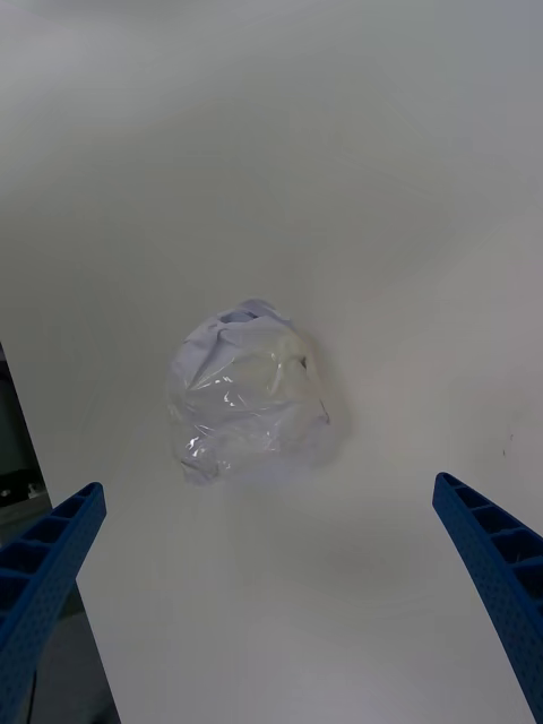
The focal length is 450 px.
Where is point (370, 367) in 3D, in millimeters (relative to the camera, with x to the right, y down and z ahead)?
(55, 1, 235)

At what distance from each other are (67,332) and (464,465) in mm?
231

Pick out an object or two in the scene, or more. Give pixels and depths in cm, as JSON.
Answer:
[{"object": "trash", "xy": [250, 390], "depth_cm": 17.1}]

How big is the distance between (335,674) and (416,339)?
0.175 metres

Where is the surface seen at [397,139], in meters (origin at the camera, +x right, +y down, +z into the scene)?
(0.073, -0.126, 0.246)

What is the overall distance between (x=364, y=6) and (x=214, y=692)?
39.1cm

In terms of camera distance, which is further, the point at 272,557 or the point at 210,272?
the point at 210,272

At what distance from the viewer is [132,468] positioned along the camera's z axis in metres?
0.246

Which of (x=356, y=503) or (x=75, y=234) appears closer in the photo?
(x=356, y=503)

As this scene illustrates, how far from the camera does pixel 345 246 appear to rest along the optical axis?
0.244 m

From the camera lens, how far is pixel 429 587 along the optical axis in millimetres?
220

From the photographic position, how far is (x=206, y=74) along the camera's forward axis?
26.6 cm

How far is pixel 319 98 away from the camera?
0.255 m

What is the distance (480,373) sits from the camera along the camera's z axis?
22.7 cm

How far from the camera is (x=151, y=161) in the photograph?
0.264 meters

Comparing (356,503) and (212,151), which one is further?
(212,151)

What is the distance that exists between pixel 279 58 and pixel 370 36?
0.175ft

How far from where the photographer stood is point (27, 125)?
278 mm
